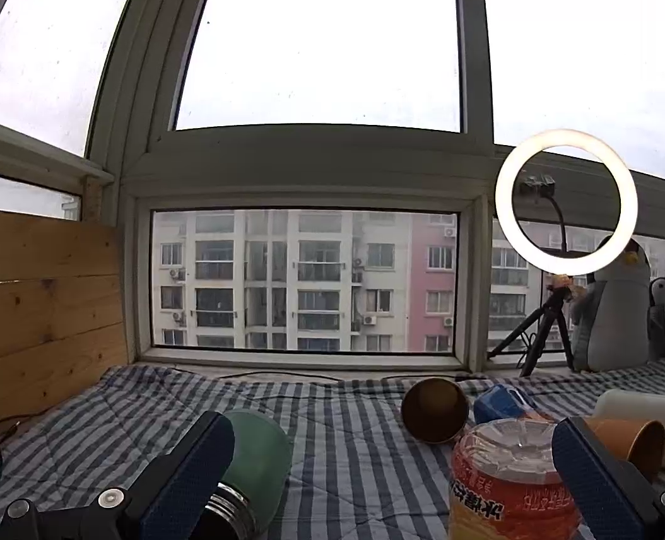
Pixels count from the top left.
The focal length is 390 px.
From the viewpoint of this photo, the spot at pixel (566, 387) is 51 cm away.
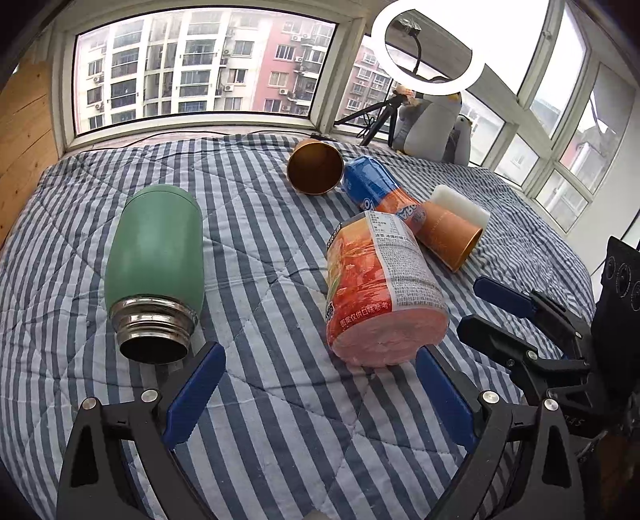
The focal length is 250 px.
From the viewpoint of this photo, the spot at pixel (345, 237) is 18 cm away.
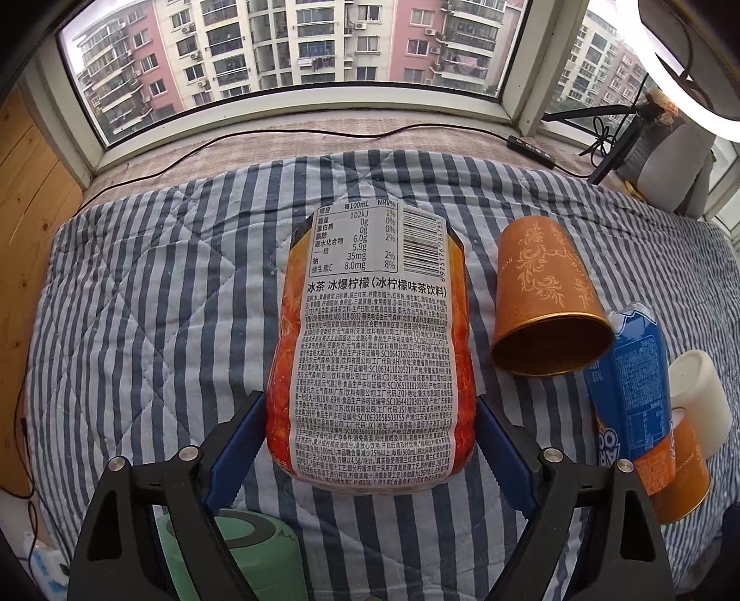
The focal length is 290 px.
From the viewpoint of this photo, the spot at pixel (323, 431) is 8 cm away.
